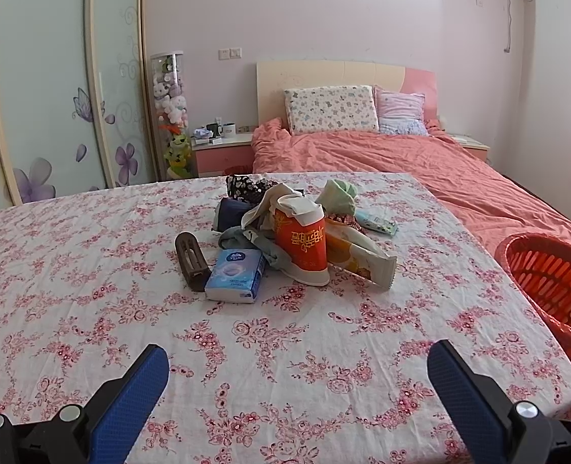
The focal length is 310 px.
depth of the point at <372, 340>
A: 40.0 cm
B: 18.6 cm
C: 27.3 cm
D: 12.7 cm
C
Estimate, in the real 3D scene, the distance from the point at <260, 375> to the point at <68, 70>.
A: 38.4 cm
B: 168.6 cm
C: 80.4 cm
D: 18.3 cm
B
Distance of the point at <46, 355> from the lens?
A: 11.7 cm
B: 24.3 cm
B
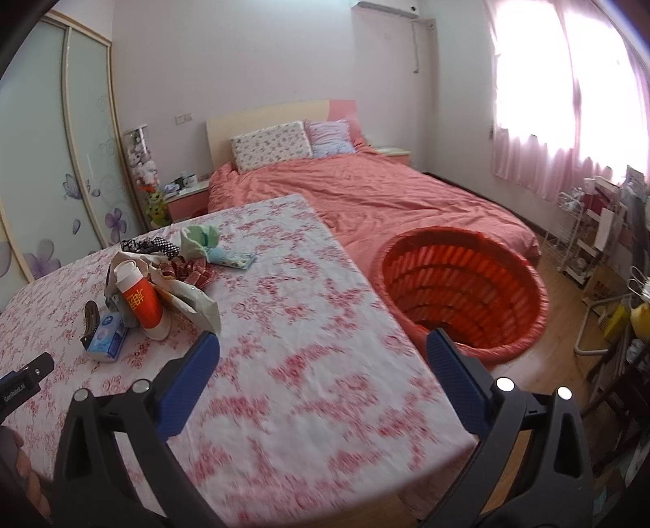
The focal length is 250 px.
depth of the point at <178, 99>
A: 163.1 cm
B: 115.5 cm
A
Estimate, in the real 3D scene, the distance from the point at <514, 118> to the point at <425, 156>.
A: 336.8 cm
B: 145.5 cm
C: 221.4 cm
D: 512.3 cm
B
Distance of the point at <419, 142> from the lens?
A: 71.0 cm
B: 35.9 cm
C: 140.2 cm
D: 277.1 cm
D
